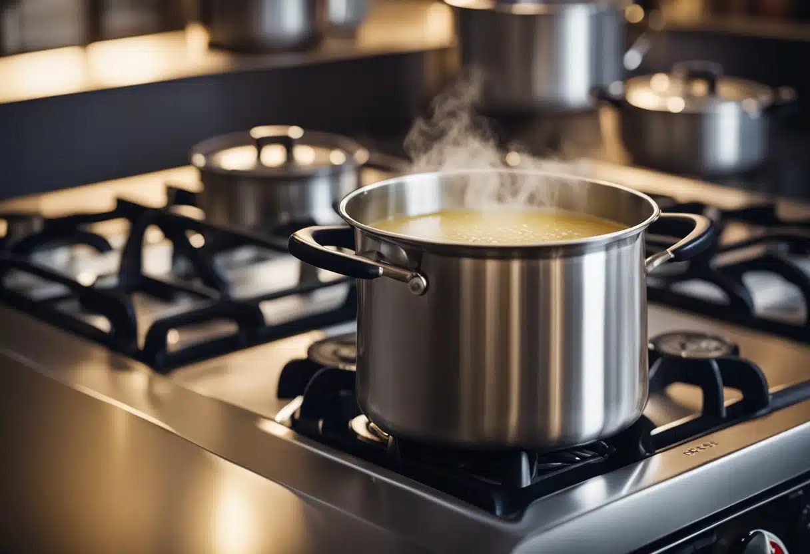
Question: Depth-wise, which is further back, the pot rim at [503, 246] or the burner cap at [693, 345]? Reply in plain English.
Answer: Of the pot rim at [503, 246] and the burner cap at [693, 345], the one farther from the camera is the burner cap.

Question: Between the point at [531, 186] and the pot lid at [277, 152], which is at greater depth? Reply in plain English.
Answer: Between the point at [531, 186] and the pot lid at [277, 152], the one lying at greater depth is the pot lid at [277, 152].

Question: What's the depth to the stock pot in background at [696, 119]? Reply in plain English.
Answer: The camera sees the stock pot in background at [696, 119] at a depth of 222 centimeters.

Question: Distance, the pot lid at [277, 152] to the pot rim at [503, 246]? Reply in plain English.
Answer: The estimated distance from the pot rim at [503, 246] to the pot lid at [277, 152] is 78 centimeters.

